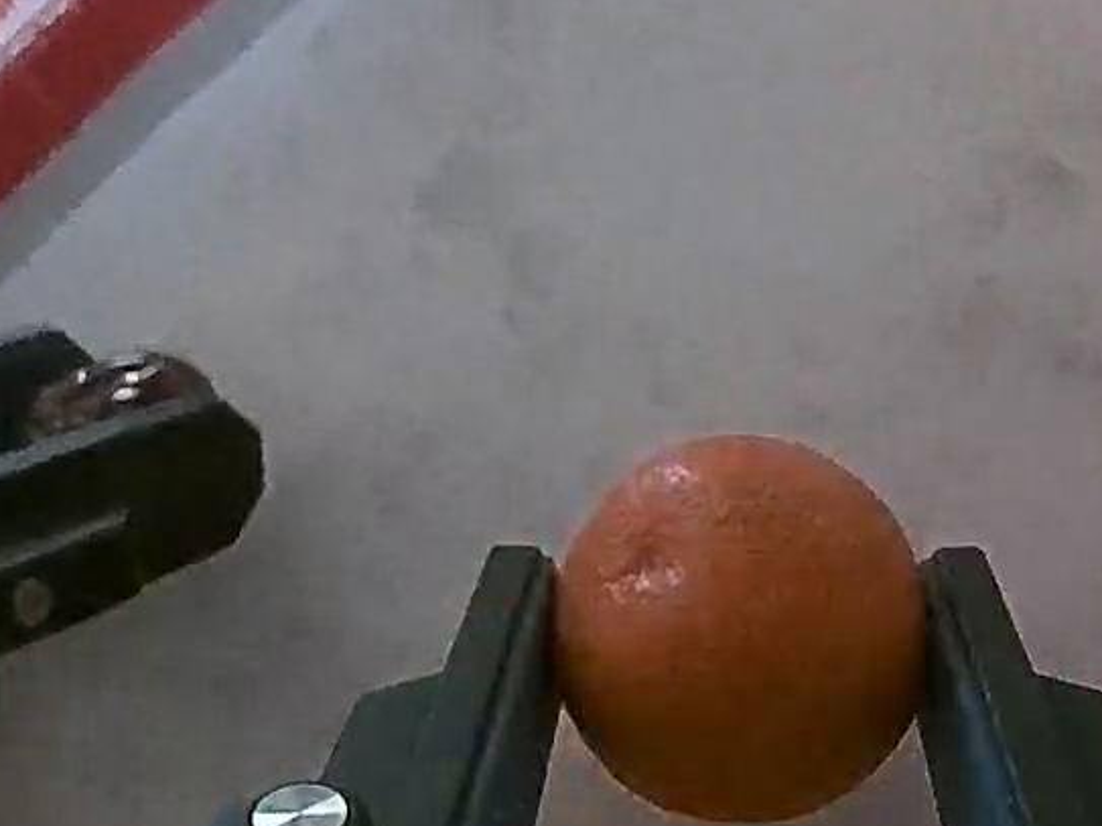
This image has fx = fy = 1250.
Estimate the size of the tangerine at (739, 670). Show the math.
Real size ≈ 3.4 cm
Edges: (739, 437), (739, 820)
Size in the image = 820 - 437 = 383 px
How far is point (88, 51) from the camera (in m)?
0.19
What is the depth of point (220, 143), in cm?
19.7
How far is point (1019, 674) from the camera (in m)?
0.09
